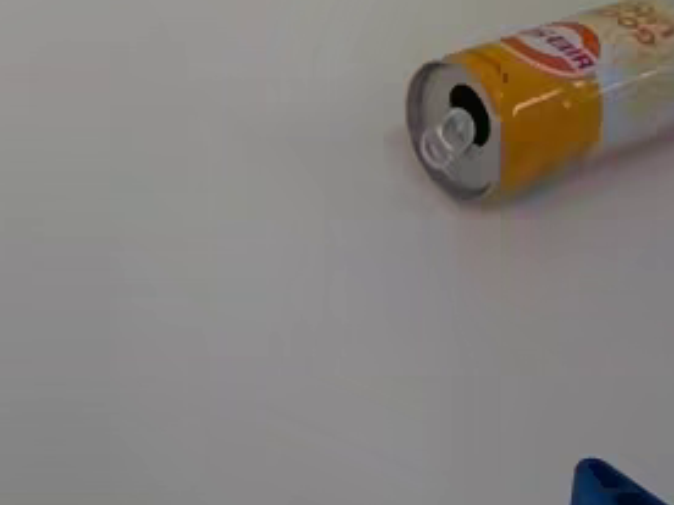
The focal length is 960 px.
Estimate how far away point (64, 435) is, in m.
0.271
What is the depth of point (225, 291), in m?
0.314
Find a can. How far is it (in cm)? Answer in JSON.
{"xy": [531, 108], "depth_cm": 32.0}
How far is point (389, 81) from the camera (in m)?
0.406
